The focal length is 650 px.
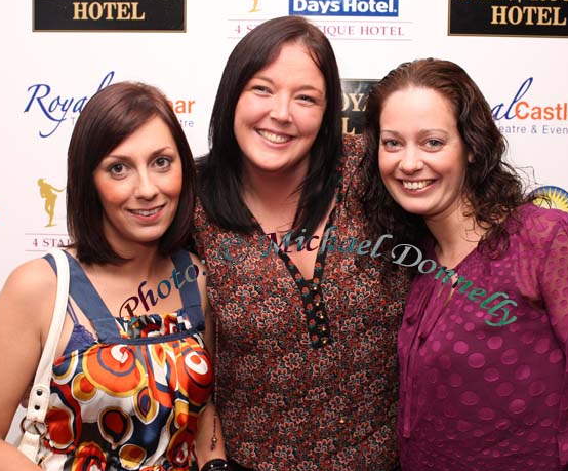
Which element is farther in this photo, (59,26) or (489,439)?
(59,26)

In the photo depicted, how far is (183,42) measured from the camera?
6.81 feet

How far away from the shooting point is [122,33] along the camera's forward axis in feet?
6.92

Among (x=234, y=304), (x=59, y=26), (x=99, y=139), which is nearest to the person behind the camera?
(x=99, y=139)

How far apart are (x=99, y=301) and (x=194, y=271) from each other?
0.25 metres

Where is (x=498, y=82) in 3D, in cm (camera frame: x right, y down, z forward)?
(68, -48, 206)

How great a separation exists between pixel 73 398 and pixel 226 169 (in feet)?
2.02

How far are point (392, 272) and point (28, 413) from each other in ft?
2.50

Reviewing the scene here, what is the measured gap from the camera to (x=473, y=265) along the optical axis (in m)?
1.22

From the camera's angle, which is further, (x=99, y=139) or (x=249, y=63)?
(x=249, y=63)

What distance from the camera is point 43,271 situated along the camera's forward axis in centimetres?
116

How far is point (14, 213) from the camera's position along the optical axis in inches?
85.8

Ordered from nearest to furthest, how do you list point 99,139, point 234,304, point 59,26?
1. point 99,139
2. point 234,304
3. point 59,26

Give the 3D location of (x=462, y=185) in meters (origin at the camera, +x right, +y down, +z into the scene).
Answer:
(0.35, -0.10, 1.28)

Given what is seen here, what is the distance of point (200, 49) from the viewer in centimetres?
208

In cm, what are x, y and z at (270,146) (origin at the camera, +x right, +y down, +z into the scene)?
(-3, -19, 139)

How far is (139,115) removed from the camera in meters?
1.18

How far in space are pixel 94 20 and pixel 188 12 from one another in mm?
313

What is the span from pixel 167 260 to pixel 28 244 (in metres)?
1.02

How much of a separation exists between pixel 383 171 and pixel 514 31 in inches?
41.6

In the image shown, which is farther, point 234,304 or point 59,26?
point 59,26

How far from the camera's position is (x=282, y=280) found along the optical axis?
135 cm

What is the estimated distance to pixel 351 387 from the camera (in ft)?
4.51
